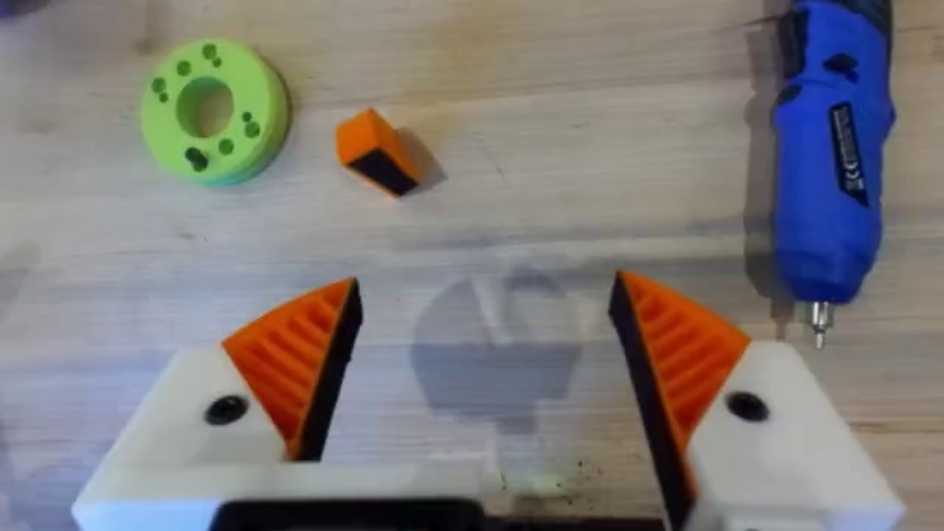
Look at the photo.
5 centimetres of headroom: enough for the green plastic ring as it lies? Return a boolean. True
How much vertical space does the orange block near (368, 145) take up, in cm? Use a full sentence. In this pose, the height of the orange block near (368, 145) is 8.9 centimetres.
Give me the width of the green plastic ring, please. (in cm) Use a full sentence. The true width of the green plastic ring is 9.2 centimetres.
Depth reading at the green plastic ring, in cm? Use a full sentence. The estimated depth of the green plastic ring from the camera is 33.0 centimetres.
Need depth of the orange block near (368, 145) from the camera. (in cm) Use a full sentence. The orange block near (368, 145) has a depth from the camera of 24.1 centimetres.
